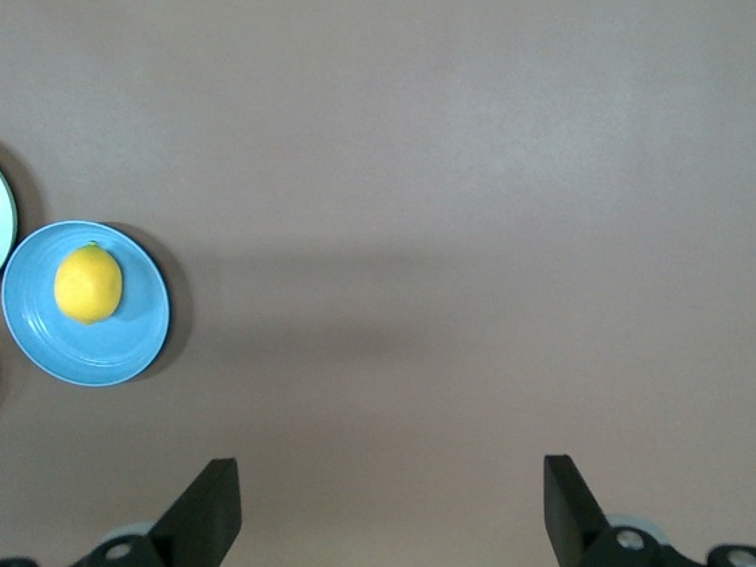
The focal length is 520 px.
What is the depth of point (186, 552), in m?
0.116
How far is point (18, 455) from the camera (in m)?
0.663
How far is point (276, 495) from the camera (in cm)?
65.6
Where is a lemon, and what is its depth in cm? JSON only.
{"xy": [90, 285], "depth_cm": 56.1}
